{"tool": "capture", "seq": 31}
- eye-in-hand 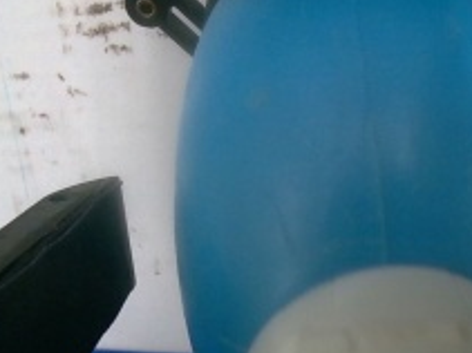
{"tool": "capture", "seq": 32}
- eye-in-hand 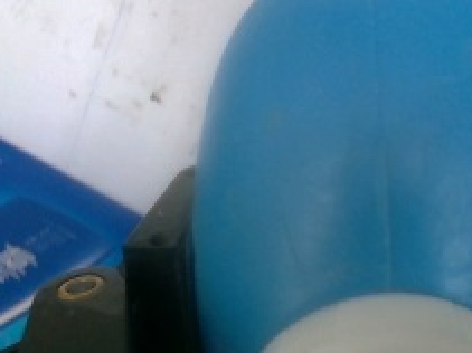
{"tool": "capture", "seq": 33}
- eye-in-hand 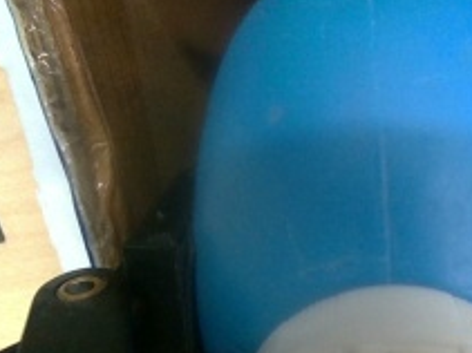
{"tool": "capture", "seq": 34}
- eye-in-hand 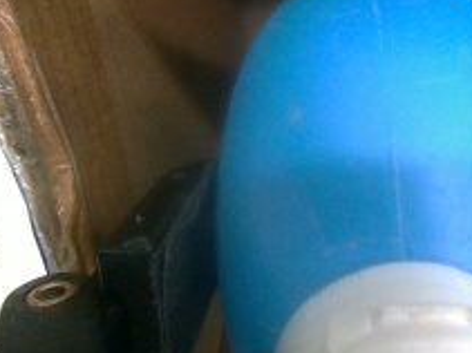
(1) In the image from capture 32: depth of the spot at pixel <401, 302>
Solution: 0.059 metres
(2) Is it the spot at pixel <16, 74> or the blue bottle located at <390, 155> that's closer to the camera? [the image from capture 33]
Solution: the blue bottle located at <390, 155>
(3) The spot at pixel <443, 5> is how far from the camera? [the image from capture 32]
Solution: 0.075 metres
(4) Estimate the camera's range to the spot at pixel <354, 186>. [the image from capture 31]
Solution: 0.078 metres
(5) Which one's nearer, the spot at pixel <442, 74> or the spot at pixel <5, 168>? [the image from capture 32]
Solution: the spot at pixel <442, 74>
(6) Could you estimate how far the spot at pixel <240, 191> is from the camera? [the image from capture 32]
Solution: 0.075 metres
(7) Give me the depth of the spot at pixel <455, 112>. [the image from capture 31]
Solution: 0.078 metres
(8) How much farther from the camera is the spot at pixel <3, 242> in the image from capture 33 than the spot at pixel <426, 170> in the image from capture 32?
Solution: 0.255 metres
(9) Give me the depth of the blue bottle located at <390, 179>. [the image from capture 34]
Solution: 0.065 metres
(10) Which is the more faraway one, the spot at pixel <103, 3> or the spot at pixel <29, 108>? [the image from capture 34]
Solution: the spot at pixel <103, 3>
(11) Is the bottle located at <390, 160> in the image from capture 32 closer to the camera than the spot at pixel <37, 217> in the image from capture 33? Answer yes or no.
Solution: yes
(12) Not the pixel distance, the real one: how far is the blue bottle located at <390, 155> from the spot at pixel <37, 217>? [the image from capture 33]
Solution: 0.280 metres
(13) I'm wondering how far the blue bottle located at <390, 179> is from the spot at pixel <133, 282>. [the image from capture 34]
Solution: 0.039 metres
